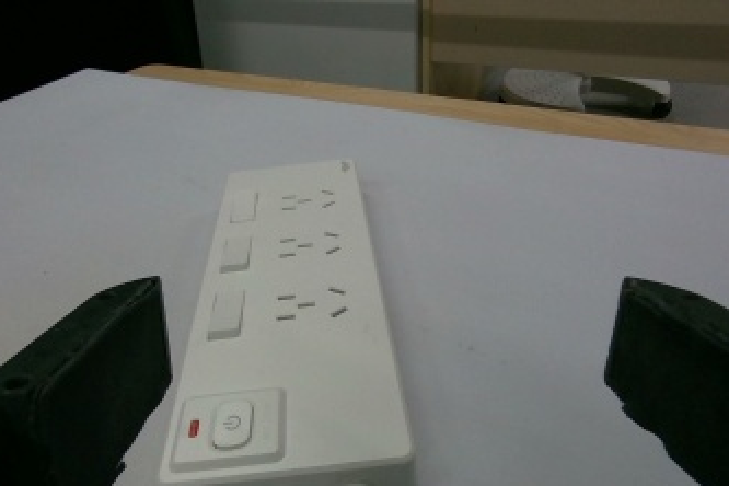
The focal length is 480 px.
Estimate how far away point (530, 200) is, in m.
0.303
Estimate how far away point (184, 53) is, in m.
1.463
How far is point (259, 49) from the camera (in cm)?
169.9
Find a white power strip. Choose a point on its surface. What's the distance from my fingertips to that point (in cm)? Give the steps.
Where the fingertips would meet: pixel (380, 290), depth ≈ 11.2 cm
White power strip: pixel (290, 432), depth ≈ 16.3 cm
Forward = object depth - fingertip depth = 16.3 - 11.2 = 5.1 cm
Right of the fingertips ≈ -2.7 cm
Down from the fingertips ≈ 5.2 cm
Distance = √(forward² + right² + down²) = √(5.1² + (-2.7)² + 5.2²) = 7.8 cm
